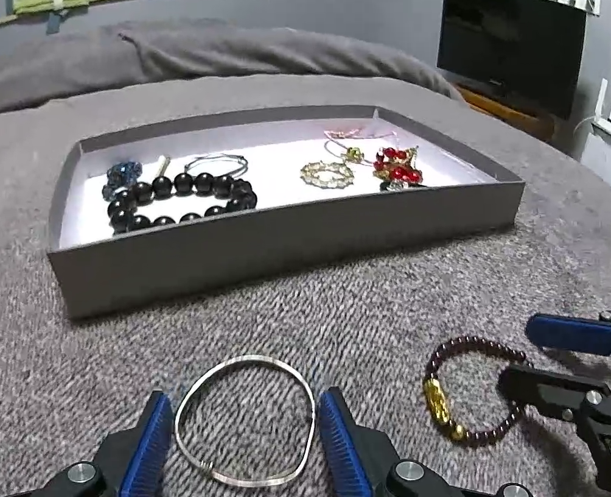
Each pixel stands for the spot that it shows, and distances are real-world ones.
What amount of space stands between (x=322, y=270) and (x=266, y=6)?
2.49 metres

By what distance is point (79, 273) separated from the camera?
0.415 feet

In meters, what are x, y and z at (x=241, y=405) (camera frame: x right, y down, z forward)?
(-0.020, 0.051, 0.114)

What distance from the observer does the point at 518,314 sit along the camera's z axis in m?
0.18

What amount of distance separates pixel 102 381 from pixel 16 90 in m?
0.79

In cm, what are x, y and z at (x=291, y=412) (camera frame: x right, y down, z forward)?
(-0.4, 5.4, 11.6)

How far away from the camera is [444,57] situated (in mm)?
1522

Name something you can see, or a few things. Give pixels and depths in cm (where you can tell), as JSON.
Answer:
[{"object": "rolled grey duvet", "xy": [126, 58], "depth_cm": 64.5}, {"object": "grey jewelry tray", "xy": [284, 247], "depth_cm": 16.4}, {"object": "black bead bracelet", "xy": [181, 204]}, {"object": "thin silver bangle", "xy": [247, 375]}, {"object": "TV", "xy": [509, 46], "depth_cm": 118.0}]

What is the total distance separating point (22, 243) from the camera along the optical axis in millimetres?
187

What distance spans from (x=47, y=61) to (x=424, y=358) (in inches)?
34.27

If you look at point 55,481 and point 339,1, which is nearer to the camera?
point 55,481

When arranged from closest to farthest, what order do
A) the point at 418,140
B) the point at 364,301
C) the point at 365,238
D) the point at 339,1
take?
the point at 364,301 < the point at 365,238 < the point at 418,140 < the point at 339,1

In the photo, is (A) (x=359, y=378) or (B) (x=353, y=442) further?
(A) (x=359, y=378)

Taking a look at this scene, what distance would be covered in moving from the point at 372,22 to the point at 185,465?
264.4 centimetres

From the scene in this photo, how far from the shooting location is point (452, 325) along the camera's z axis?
0.16 m

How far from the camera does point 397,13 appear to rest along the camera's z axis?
6.287 ft

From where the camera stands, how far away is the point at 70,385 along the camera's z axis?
0.349ft

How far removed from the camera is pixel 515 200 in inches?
9.37
